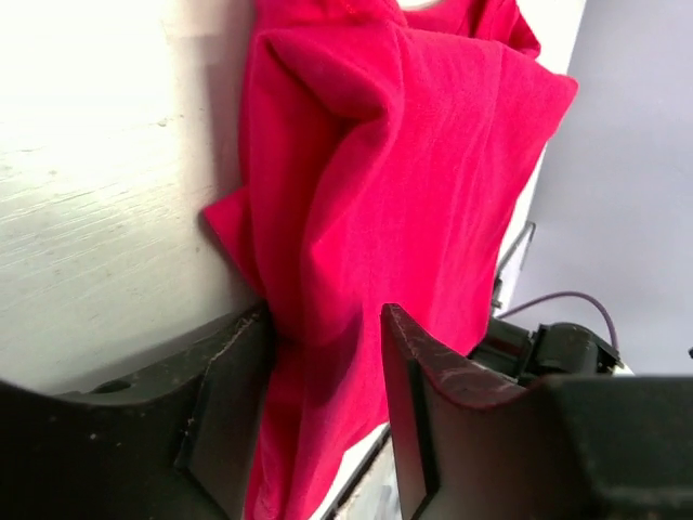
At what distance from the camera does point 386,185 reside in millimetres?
138

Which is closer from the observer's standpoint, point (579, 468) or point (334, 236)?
point (579, 468)

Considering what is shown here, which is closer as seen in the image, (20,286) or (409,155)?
(20,286)

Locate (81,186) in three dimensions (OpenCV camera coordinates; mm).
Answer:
(-50, -15, 82)

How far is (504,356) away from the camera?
0.493m

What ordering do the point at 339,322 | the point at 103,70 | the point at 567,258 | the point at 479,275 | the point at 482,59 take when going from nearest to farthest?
the point at 103,70 < the point at 339,322 < the point at 482,59 < the point at 479,275 < the point at 567,258

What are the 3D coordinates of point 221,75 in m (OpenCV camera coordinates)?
(-0.028, -0.044, 0.100)

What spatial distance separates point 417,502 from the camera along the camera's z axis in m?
0.082

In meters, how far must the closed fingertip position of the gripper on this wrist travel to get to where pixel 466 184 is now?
0.088

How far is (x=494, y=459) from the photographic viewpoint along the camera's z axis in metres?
0.048

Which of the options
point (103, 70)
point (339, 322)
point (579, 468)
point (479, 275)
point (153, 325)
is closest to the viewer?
point (579, 468)

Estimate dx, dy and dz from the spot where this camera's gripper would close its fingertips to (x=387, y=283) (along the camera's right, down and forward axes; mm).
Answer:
(24, -9, 16)

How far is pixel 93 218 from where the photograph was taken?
3.37 inches

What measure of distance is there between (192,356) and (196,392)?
0.018 meters

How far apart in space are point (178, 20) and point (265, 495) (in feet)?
0.500

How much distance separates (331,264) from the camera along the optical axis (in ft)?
0.393

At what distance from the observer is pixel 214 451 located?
3.43 inches

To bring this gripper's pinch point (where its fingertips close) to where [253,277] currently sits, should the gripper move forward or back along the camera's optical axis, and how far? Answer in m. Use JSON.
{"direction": "back", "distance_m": 0.023}

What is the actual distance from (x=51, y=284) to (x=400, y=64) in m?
0.095

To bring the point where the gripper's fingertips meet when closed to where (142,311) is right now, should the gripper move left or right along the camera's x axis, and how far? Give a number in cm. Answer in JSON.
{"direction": "left", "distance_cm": 4.3}

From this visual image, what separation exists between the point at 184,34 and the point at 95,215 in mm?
42

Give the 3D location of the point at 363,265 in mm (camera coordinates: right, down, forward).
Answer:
(8, 1, 141)

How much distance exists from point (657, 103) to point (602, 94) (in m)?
0.067

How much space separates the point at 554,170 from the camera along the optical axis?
26.22 inches

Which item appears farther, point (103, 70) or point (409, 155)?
point (409, 155)

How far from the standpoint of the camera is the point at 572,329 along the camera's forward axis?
472 millimetres

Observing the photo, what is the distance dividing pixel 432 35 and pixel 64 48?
104 millimetres
